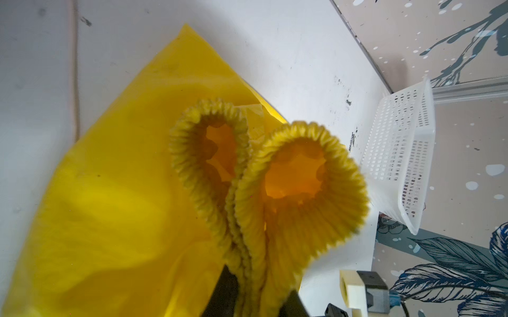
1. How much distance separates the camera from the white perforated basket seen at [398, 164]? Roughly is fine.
Its depth is about 0.40 m.
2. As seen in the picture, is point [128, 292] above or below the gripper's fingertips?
Point [128, 292] appears below the gripper's fingertips in the picture.
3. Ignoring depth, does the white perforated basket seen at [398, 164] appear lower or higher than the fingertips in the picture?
In the picture, the white perforated basket seen at [398, 164] appears higher than the fingertips.
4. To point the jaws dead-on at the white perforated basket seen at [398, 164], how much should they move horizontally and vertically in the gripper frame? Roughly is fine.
Move 0.33 m right and 0.11 m down.
